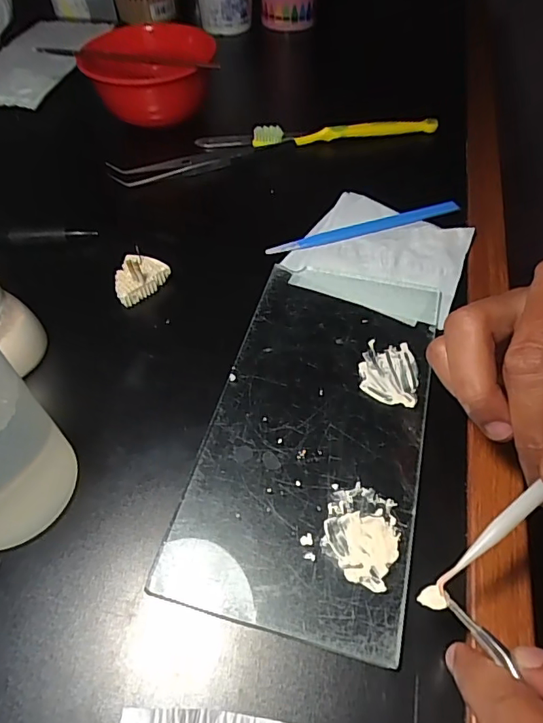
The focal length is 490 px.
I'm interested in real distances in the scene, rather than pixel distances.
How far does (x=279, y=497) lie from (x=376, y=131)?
0.320 m

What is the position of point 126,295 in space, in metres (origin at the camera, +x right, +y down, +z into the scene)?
(-0.086, -0.039, 0.289)

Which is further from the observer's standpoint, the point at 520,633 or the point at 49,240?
the point at 49,240

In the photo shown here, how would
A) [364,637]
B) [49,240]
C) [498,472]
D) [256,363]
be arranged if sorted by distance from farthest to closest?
1. [49,240]
2. [256,363]
3. [498,472]
4. [364,637]

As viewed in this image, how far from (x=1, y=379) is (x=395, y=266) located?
9.00 inches

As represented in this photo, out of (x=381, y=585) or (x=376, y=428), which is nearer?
(x=381, y=585)

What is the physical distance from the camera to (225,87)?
25.74 inches

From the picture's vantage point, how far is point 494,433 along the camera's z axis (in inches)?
7.53

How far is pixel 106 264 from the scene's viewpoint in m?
0.342

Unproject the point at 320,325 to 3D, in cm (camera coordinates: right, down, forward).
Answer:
(2.8, -2.1, 27.7)

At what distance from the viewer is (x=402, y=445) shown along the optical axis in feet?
0.762

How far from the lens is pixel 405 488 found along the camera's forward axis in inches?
8.61

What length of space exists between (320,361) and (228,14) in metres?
0.478

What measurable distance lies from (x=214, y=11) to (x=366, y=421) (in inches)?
20.61

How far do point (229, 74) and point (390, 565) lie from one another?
2.079 ft

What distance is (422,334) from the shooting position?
0.893 ft

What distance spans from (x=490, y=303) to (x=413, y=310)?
8.2cm

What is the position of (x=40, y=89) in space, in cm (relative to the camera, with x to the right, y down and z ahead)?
(-21.2, -25.0, 44.7)

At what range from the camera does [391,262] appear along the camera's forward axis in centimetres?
30.8

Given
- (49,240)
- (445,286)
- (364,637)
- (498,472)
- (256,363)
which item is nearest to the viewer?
(364,637)

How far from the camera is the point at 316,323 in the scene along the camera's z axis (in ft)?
0.911

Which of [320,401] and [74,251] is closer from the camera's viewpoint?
[320,401]

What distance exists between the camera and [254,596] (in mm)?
192
